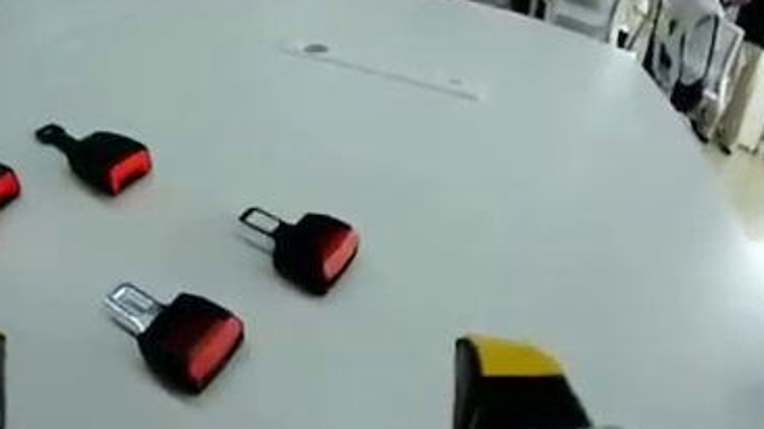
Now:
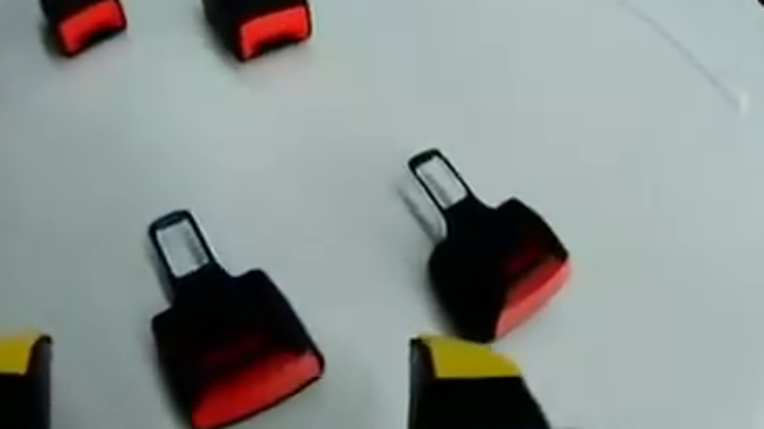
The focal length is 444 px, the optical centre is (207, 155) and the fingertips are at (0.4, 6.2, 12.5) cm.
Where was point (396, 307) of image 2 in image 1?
[262, 294]
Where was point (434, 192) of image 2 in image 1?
[260, 228]
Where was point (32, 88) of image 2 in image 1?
out of view
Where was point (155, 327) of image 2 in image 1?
[140, 344]
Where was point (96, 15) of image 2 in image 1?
[0, 186]
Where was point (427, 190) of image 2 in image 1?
[256, 228]
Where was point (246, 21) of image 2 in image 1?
[112, 168]
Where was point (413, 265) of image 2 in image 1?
[263, 270]
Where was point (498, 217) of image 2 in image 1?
[301, 226]
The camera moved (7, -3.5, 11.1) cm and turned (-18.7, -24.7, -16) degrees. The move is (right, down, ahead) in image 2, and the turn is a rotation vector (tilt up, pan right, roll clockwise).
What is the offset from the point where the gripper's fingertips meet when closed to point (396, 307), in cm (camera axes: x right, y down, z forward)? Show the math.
In image 1: (262, 294)
Lens distortion: large, but it has little effect on this depth
With the camera's turn undone = (262, 294) rotated by (18.7, 24.7, 16) degrees = (445, 192)
Shift in y = 192 - 307 = -115 px
Pixels from centre = 192 - 155 = 37 px
Depth = (focal length * move down - pixels from centre * move ahead) / shift = (444 * (-3.5) - 37 * 11.1) / (-115) = (-1554 - 410.7) / (-115) = -1964.7 / (-115) = 17.1 cm
Right of the camera: about 8.1 cm
Down from the camera: about 6.5 cm
From the fingertips = (right, down, depth) - fingertips = (8.1, 6.5, 17.1) - (0.4, 6.2, 12.5) = (7.7, 0.3, 4.6) cm
Between the fingers? no
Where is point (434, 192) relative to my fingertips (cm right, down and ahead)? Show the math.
In image 1: (260, 228)
Lens distortion: large, but it has little effect on this depth
With the camera's turn undone = (260, 228) rotated by (18.7, 24.7, 16) degrees = (471, 125)
Shift in y = 125 - 192 = -67 px
Pixels from centre = 125 - 155 = -30 px
Depth = (focal length * move down - pixels from centre * move ahead) / shift = (444 * (-3.5) - (-30) * 11.1) / (-67) = (-1554 - (-333)) / (-67) = -1221 / (-67) = 18.2 cm
Right of the camera: about 10.2 cm
Down from the camera: about 1.7 cm
From the fingertips = (right, down, depth) - fingertips = (10.2, 1.7, 18.2) - (0.4, 6.2, 12.5) = (9.8, -4.5, 5.7) cm
Between the fingers? no
